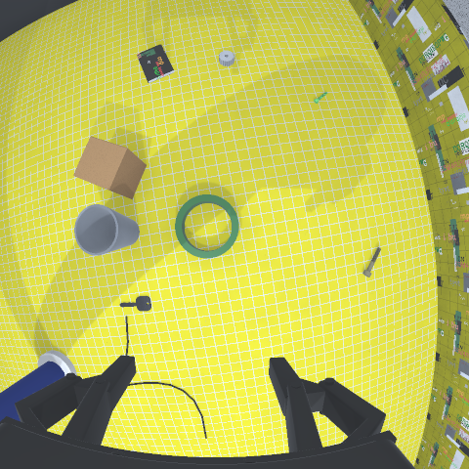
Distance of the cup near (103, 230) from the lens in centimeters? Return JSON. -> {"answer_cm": 39.5}
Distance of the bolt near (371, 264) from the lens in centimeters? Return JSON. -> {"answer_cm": 40.6}
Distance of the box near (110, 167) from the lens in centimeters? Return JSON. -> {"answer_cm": 34.4}
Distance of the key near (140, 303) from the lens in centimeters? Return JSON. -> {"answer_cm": 43.0}
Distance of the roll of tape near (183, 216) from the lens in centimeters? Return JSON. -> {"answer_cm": 40.8}
